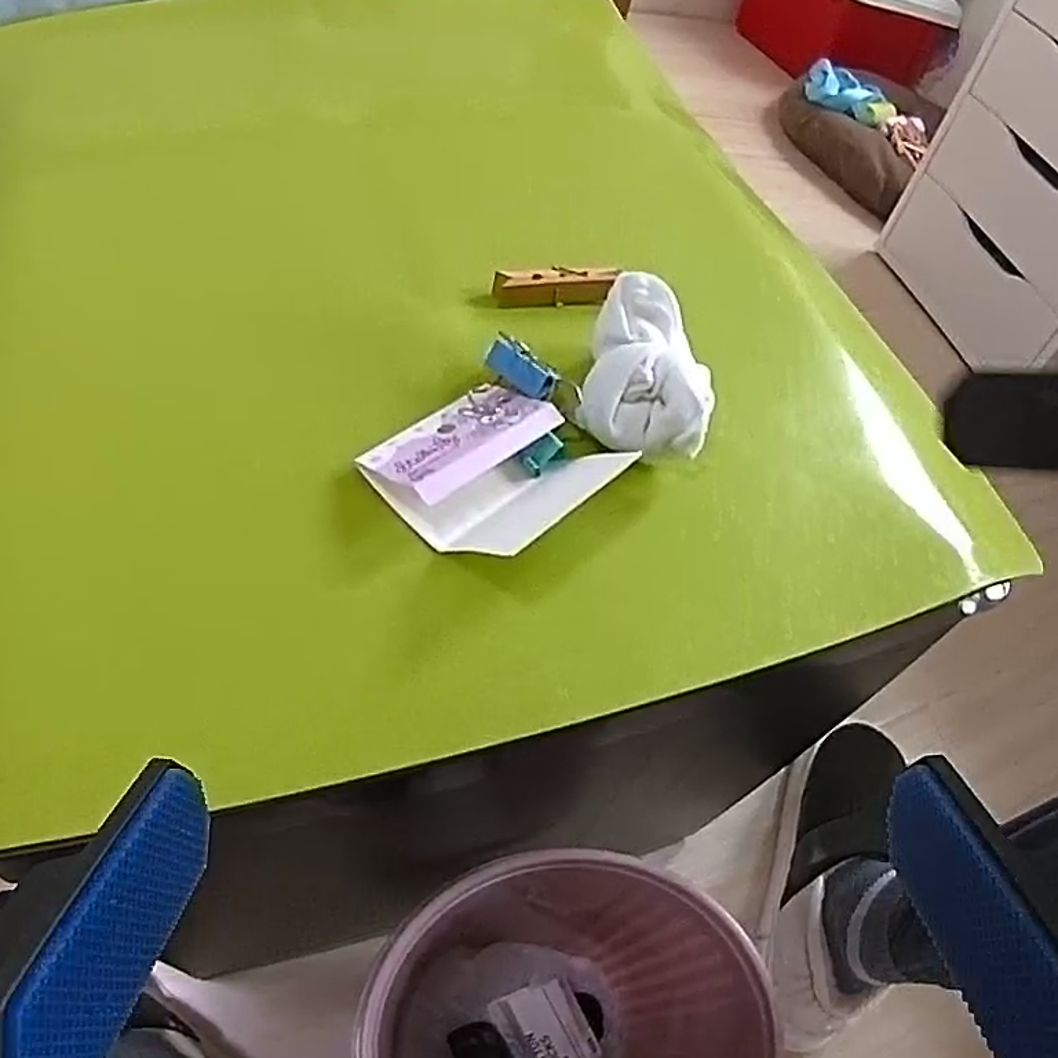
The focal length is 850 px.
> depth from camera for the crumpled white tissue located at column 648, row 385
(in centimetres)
29.9 cm
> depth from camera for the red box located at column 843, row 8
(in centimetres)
136.3 cm
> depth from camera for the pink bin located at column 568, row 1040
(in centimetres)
47.5 cm
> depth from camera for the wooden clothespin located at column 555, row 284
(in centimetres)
35.0 cm
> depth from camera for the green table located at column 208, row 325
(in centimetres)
31.0 cm
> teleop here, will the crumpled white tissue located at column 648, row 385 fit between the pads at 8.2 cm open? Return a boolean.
true
